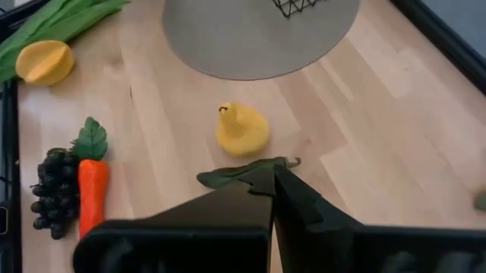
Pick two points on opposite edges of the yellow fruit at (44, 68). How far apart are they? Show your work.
True size ≈ 8.1 cm
Edge pixels: (44, 41), (44, 85)
Apparent size = 85 - 41 = 44 px
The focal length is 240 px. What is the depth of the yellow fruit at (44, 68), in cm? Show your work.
Distance = focal length × true size / apparent size = 240 × 8.1 / 44 = 44.2 cm
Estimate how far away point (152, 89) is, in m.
0.439
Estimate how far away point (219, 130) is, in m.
0.342
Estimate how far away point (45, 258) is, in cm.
36.0
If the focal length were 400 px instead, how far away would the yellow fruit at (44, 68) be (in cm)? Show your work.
Distance = focal length × true size / apparent size = 400 × 8.1 / 44 = 73.6 cm
